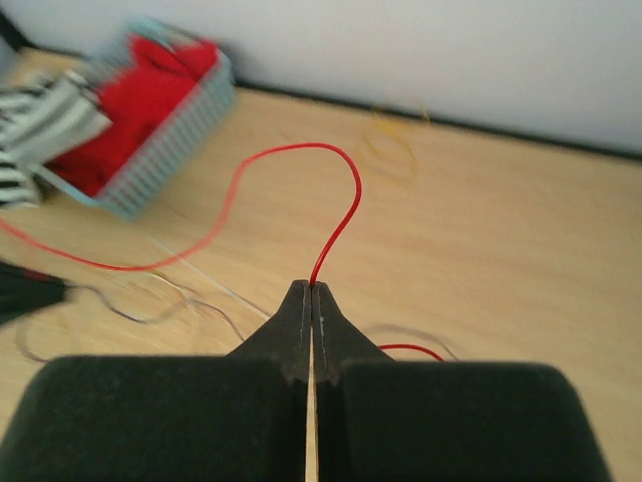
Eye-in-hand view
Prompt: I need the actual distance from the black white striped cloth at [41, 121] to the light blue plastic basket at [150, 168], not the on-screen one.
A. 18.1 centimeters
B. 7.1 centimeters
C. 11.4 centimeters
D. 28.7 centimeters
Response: A. 18.1 centimeters

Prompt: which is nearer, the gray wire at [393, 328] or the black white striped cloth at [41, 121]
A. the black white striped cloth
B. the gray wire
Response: B. the gray wire

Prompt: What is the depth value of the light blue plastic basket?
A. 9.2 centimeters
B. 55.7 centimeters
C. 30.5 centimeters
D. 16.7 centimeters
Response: B. 55.7 centimeters

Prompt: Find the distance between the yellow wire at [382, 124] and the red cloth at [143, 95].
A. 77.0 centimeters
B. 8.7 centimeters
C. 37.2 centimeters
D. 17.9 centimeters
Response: C. 37.2 centimeters

